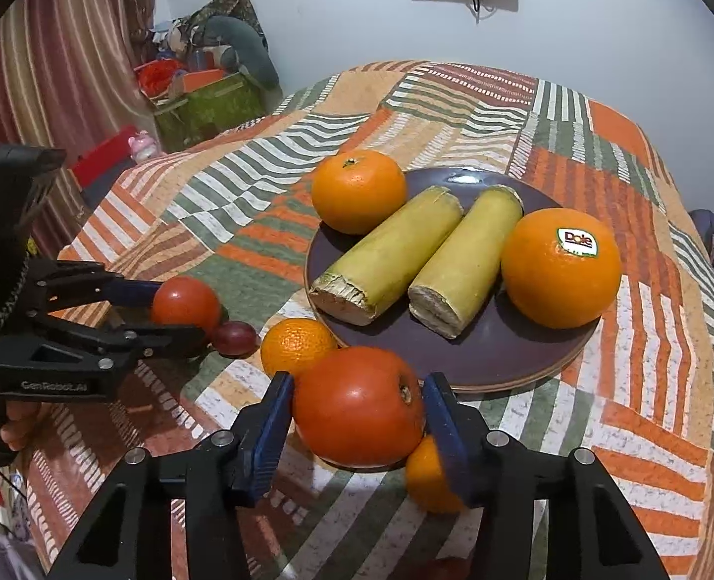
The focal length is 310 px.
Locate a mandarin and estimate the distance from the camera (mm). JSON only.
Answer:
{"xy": [296, 344], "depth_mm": 132}

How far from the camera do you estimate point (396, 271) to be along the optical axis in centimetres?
15.3

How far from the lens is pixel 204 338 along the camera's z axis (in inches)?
6.40

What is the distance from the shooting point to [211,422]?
12.9 cm

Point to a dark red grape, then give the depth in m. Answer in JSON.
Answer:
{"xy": [234, 338], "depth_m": 0.155}

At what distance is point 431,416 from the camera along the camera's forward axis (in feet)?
0.312

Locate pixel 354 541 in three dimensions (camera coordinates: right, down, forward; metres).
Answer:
(-0.001, 0.096, 0.088)

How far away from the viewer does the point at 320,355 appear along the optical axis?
132 millimetres

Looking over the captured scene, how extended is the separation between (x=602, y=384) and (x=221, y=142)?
49.9 centimetres

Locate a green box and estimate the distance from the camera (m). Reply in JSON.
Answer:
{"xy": [201, 107], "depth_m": 1.079}

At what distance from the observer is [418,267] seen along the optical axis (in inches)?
6.37

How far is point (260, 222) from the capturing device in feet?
0.826

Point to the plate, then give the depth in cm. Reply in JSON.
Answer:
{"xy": [505, 350], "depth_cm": 13.7}

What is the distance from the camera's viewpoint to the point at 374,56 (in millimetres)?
1033

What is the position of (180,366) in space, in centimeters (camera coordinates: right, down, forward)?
(-10.4, 4.4, 15.5)

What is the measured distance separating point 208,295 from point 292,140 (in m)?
0.281

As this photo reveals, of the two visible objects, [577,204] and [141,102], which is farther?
[141,102]

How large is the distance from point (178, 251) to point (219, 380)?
0.147 metres

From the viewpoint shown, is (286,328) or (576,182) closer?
(286,328)

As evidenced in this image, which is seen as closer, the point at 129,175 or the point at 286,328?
the point at 286,328

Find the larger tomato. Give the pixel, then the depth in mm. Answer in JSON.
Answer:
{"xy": [358, 406], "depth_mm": 93}

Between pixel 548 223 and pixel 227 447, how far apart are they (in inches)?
6.05
